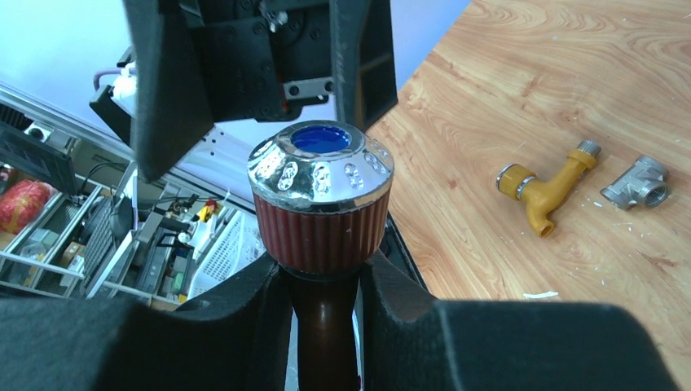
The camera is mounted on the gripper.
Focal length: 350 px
<question>Give the depth of the surface at <405, 45> relative to the camera. Measure in cm. Answer in a sentence.</question>
<answer>From where the picture was taken, the surface at <405, 45> is about 76.5 cm away.</answer>
<question>The surface at <405, 45> is how far from the surface at <241, 180> (cm)? Answer in a sentence.</question>
<answer>Between the surface at <241, 180> and the surface at <405, 45>, the distance is 48.9 cm.</answer>
<question>what depth is the surface at <175, 75> at
Measure in cm. Answer in a sentence.</question>
<answer>In this image, the depth of the surface at <175, 75> is roughly 14.9 cm.</answer>
<question>What's the z-distance of the surface at <414, 355> from the camera (cm)? Answer in a sentence.</question>
<answer>Relative to the camera, the surface at <414, 355> sits at a depth of 4.6 cm.</answer>
<question>Please tell me the depth of the surface at <241, 180> as seen from the camera. Measure in cm. Answer in a sentence.</question>
<answer>The z-distance from the camera to the surface at <241, 180> is 85.0 cm.</answer>
<question>distance camera the surface at <605, 344>
Measure in cm. Answer in a sentence.</question>
<answer>From where the picture was taken, the surface at <605, 344> is about 3.2 cm away.</answer>
<question>depth of the surface at <562, 343>
Measure in cm. Answer in a sentence.</question>
<answer>The camera is separated from the surface at <562, 343> by 3.2 cm.</answer>
<question>Please report the distance between the lens and the surface at <574, 78>. Measure in cm. Answer in a sentence.</question>
<answer>The depth at the surface at <574, 78> is 43.3 cm.</answer>
